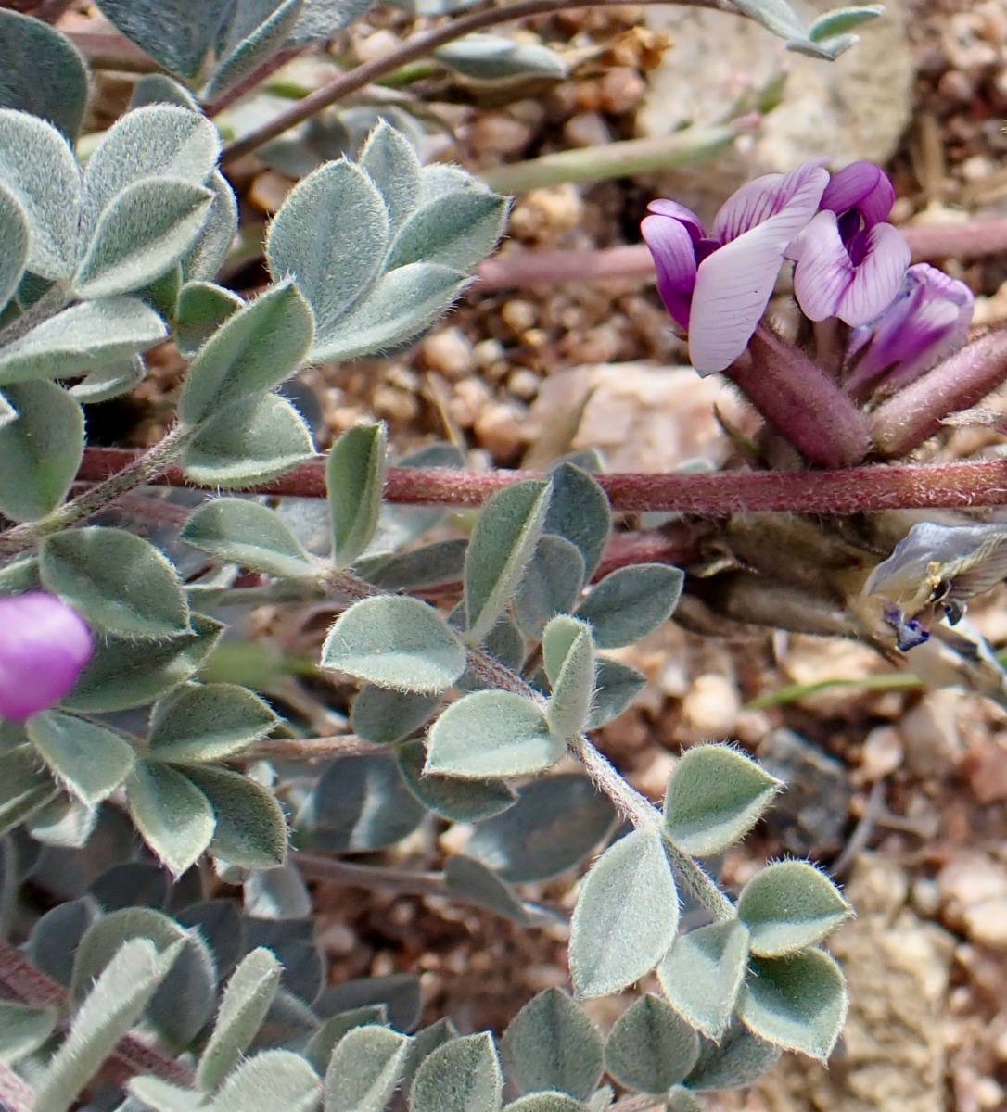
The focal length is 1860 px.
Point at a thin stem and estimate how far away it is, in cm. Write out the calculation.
Location: (583, 754)
Opposite edges: (333, 571), (733, 907)
Apparent size = √((733 - 333)² + (907 - 571)²) = 522 px
Physical size ≈ 3.1 cm
Depth = focal length · physical size / apparent size = 1860 · 3.1 / 522 = 11.0 cm
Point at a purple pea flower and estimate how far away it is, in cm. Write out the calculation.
Location: (730, 259)
Opposite edges: (683, 328), (817, 159)
Apparent size = √((817 - 683)² + (328 - 159)²) = 216 px
Physical size ≈ 1.4 cm
Depth = focal length · physical size / apparent size = 1860 · 1.4 / 216 = 12.1 cm
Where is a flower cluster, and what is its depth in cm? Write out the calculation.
Location: (823, 272)
Opposite edges: (643, 234), (970, 310)
Apparent size = √((970 - 643)² + (310 - 234)²) = 336 px
Physical size ≈ 2.2 cm
Depth = focal length · physical size / apparent size = 1860 · 2.2 / 336 = 12.2 cm
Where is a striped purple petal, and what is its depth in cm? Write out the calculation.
Location: (746, 273)
Opposite edges: (694, 365), (813, 162)
Apparent size = √((813 - 694)² + (365 - 162)²) = 235 px
Physical size ≈ 1.5 cm
Depth = focal length · physical size / apparent size = 1860 · 1.5 / 235 = 11.9 cm
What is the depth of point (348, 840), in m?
0.140
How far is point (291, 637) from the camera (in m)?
0.161
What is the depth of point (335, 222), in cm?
11.2
